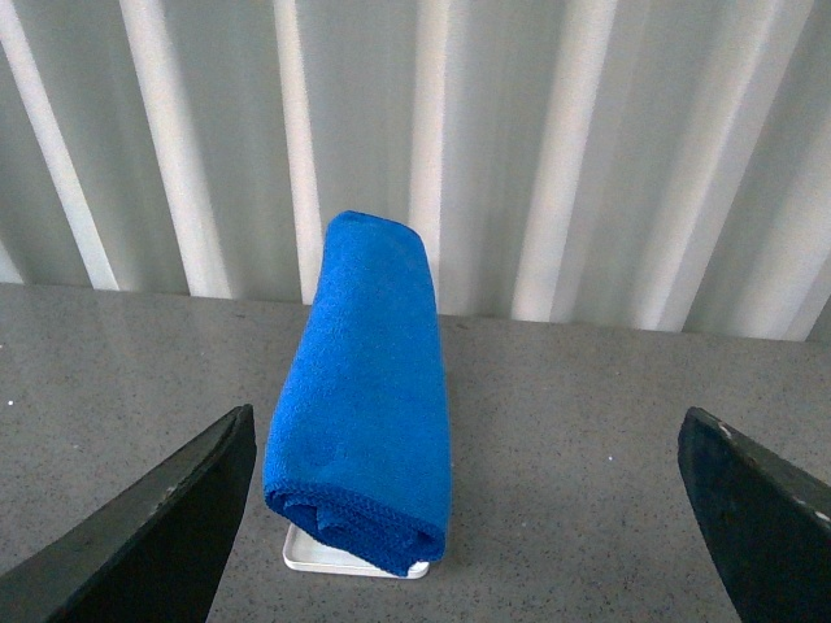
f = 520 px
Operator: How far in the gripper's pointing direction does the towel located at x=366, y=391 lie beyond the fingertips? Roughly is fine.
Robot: 7 in
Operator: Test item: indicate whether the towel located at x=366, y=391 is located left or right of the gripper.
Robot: Left
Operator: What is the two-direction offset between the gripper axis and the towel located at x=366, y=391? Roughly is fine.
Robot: 1 in left; 5 in down
